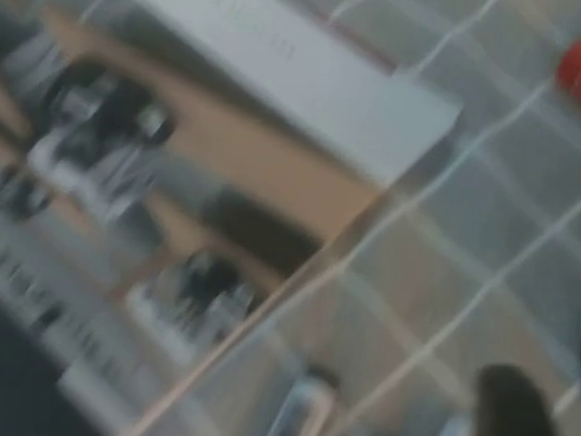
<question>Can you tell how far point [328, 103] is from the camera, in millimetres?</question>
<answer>About 366 mm</answer>
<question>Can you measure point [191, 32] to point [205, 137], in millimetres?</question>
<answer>About 61 mm</answer>
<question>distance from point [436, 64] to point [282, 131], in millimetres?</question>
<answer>About 78 mm</answer>
